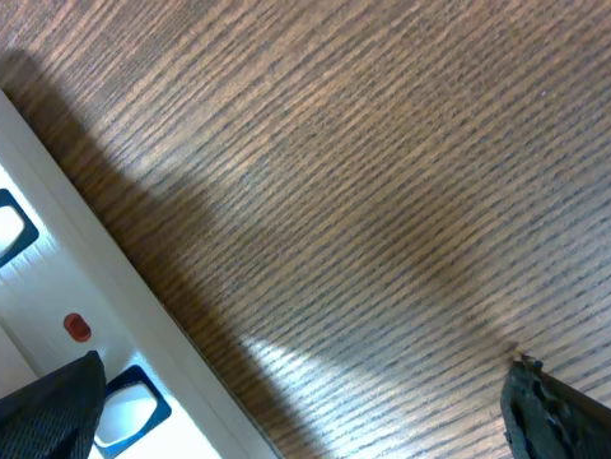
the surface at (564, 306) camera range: 9.2 centimetres
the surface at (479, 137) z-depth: 9.0 centimetres
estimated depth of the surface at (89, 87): 11.0 centimetres
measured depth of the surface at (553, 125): 8.6 centimetres
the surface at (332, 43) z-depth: 9.4 centimetres
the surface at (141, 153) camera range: 11.0 centimetres
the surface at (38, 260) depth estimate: 9.8 centimetres
